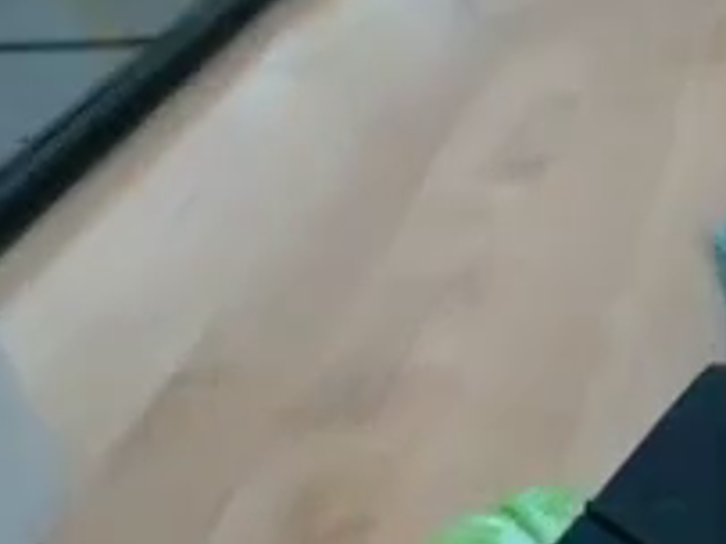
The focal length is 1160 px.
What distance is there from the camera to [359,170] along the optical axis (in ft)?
1.628

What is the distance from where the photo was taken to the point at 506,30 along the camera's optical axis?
0.588 m

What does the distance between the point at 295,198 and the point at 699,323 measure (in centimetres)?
19.1

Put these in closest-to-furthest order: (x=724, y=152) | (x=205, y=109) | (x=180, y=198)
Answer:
(x=724, y=152) < (x=180, y=198) < (x=205, y=109)

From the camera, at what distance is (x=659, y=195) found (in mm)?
424

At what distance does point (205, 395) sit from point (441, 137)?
0.555 feet

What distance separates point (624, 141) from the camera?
0.464 meters

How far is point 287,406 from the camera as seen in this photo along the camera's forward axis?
37.5cm

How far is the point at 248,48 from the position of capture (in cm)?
64.2

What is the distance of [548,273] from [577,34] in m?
0.208

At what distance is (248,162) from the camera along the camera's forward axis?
0.525 metres

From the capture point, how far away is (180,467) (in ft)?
1.199

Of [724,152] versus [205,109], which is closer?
[724,152]

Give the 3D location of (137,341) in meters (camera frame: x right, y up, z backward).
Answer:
(-0.073, -0.023, -0.428)

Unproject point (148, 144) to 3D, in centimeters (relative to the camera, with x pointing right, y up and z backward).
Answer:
(-9.2, 5.8, -56.2)

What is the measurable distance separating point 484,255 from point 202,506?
5.24 inches

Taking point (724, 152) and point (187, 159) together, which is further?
point (187, 159)

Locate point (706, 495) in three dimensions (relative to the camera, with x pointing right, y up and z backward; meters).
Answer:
(0.023, -0.015, -0.075)

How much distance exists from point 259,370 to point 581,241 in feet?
0.386

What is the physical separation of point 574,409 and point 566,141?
168 millimetres

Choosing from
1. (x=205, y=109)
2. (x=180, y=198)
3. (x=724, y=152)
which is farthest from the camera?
(x=205, y=109)

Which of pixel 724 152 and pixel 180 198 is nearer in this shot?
pixel 724 152

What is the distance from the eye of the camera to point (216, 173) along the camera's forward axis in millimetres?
522
